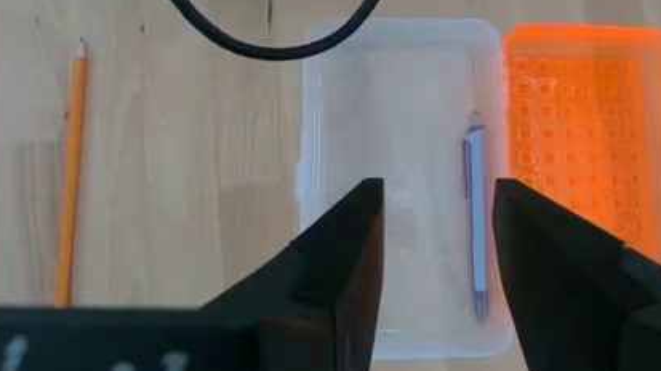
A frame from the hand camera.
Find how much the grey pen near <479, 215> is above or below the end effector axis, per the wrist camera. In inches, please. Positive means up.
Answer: -5
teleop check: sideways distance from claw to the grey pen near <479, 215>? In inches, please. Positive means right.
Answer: +2
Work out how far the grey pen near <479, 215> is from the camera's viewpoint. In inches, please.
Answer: 14
